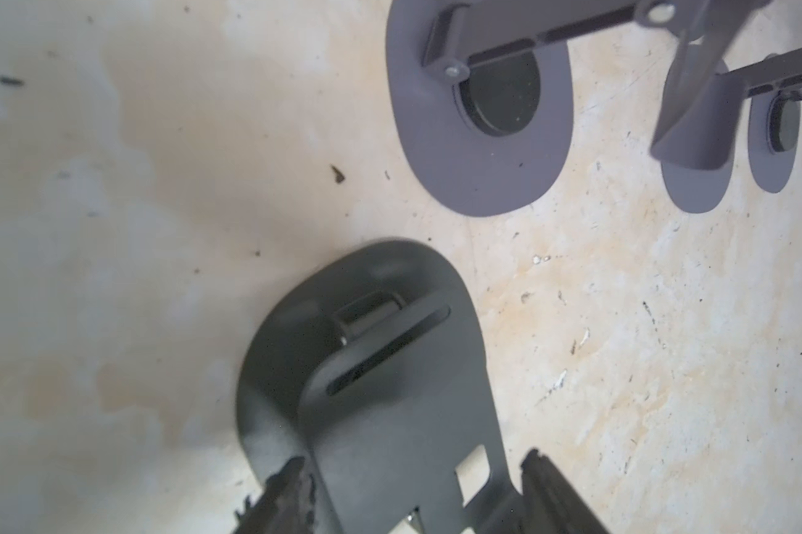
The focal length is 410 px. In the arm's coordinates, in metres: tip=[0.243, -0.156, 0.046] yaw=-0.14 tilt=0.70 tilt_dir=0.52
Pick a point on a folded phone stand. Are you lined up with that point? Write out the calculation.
Folded phone stand: at (379, 388)
Going straight down, the gripper lands at: (363, 428)
Error right in the image ~ 0.006 m
Error up in the image ~ 0.009 m
Image right, in the arm's axes = (cos(yaw), sin(yaw)) = (cos(-0.14), sin(-0.14)) = (0.990, -0.140)
Image up, in the arm's axes = (-sin(yaw), cos(yaw)) = (0.140, 0.990)
Move = error right * image right + error up * image up = 0.006 * (0.990, -0.140) + 0.009 * (0.140, 0.990) = (0.007, 0.008) m
Target = tip + move = (0.243, -0.156) + (0.007, 0.008) = (0.250, -0.148) m
Length of the move = sqrt(0.007**2 + 0.008**2) = 0.011 m
Lined up (within 0.02 m)? 0.011 < 0.02, so yes
